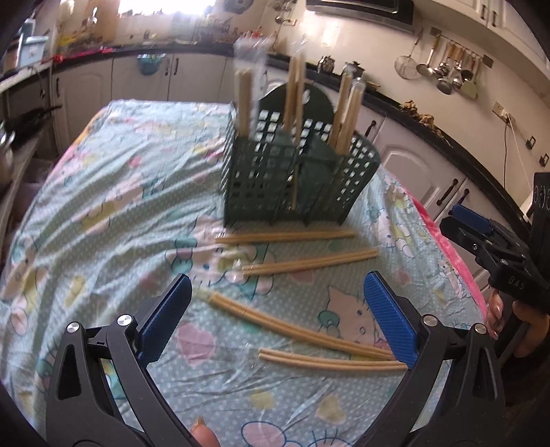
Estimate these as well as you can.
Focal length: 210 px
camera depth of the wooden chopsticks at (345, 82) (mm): 223
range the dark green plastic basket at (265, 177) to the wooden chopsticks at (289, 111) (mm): 84
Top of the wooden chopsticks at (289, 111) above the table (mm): 176
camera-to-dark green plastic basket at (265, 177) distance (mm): 212
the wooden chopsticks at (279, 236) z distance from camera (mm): 247
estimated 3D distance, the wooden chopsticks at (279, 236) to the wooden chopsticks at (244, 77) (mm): 176
